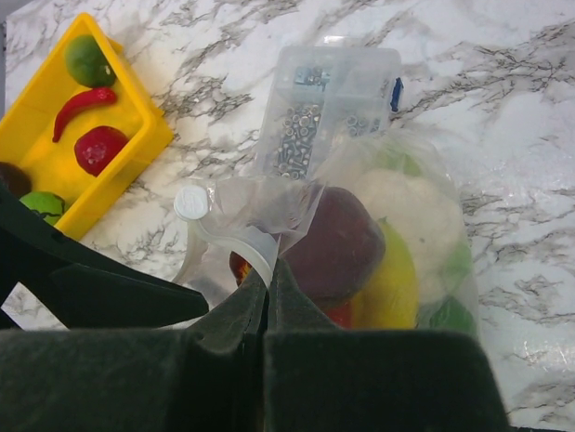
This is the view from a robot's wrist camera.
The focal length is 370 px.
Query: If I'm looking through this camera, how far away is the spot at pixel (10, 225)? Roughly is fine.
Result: around 16 centimeters
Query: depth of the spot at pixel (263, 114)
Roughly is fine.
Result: around 46 centimeters
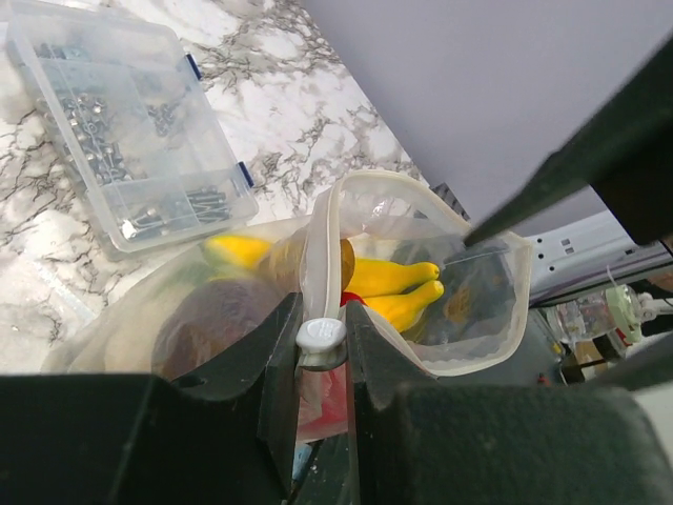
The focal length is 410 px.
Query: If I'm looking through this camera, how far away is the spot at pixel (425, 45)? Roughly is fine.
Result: around 67 centimeters
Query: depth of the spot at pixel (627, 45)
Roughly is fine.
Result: around 58 centimeters
